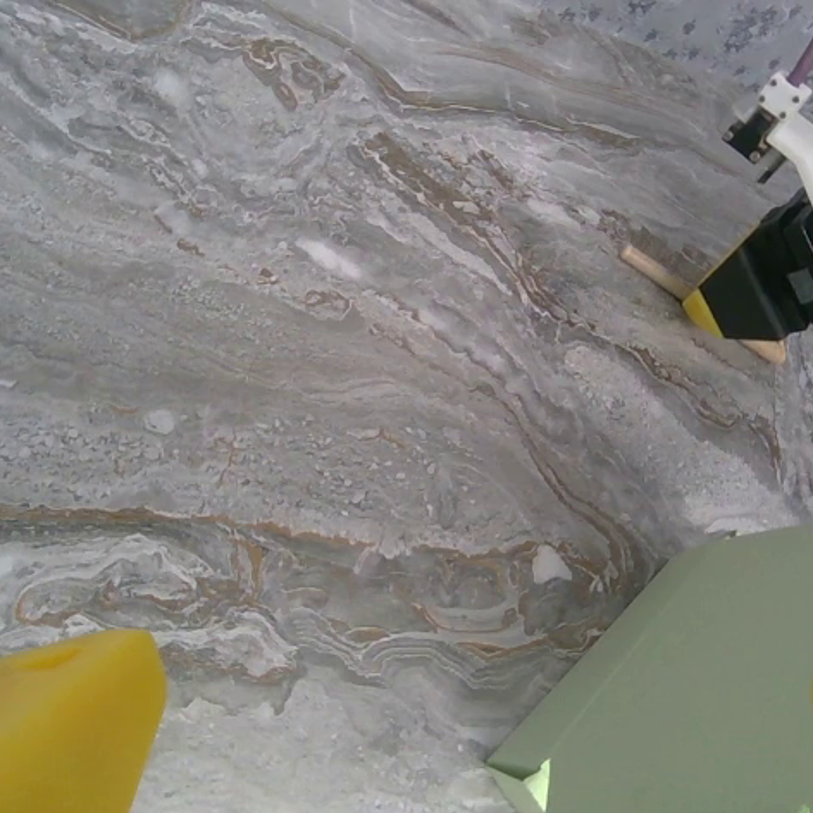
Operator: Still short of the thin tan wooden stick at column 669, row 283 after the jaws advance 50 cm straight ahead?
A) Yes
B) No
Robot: B
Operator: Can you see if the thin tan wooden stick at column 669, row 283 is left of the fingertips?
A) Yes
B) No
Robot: B
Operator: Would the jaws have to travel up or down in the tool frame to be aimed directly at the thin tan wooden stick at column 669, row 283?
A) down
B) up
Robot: A
